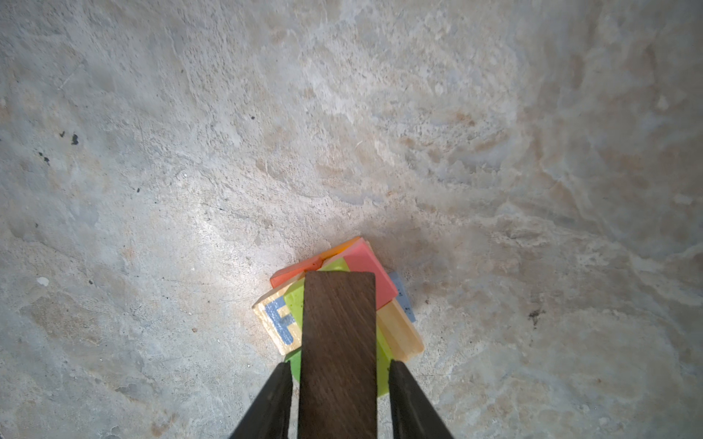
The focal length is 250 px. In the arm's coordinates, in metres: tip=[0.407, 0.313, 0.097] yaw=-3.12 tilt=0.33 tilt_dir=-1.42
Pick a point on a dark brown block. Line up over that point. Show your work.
Dark brown block: pixel (339, 315)
Where the gripper would land: (335, 378)
Error right in the image: about 0.001 m
Error up in the image: about 0.020 m
Image right, in the arm's axes = (cos(yaw), sin(yaw)) = (cos(-3.12), sin(-3.12)) = (-1.000, -0.022)
Image up, in the arm's axes = (-sin(yaw), cos(yaw)) = (0.022, -1.000)
Move = error right * image right + error up * image up = 0.001 * (-1.000, -0.022) + 0.020 * (0.022, -1.000) = (-0.001, -0.020) m
Goal = tip + move = (0.407, 0.313) + (-0.001, -0.020) = (0.406, 0.293) m
Distance to move = sqrt((-0.001)^2 + (-0.020)^2) = 0.02002 m
Already lined up (within 0.02 m)? 0.02002 >= 0.02, so no
